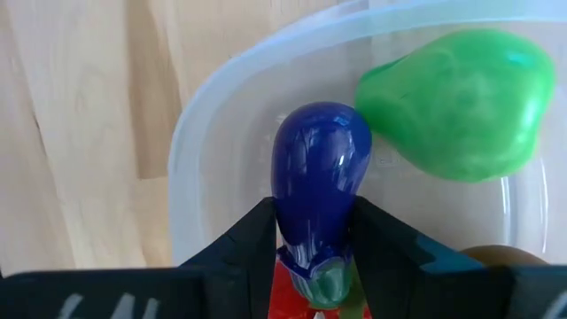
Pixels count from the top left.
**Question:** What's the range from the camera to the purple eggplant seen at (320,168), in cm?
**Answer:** Looking through the camera, the purple eggplant seen at (320,168) is about 9 cm away.

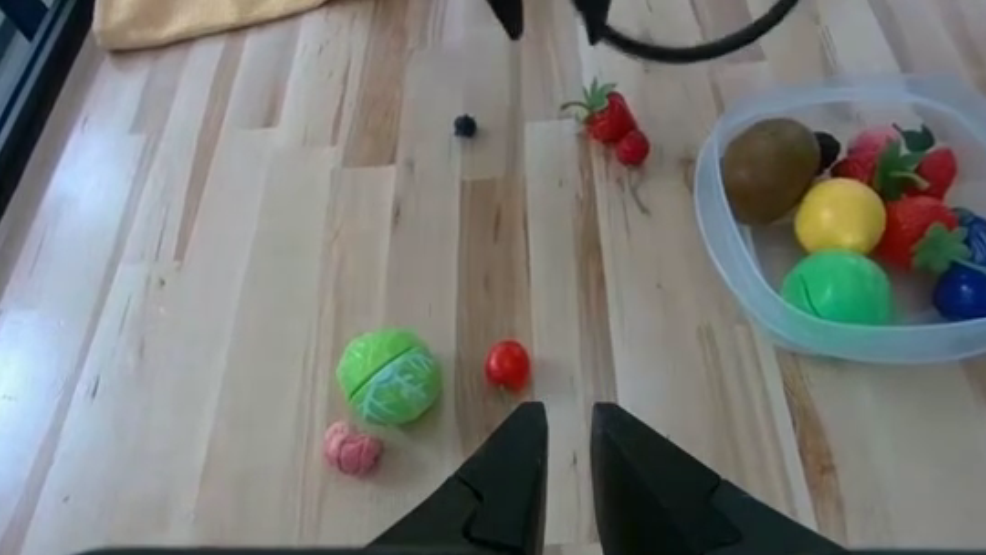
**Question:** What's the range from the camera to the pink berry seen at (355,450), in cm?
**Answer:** Looking through the camera, the pink berry seen at (355,450) is about 29 cm away.

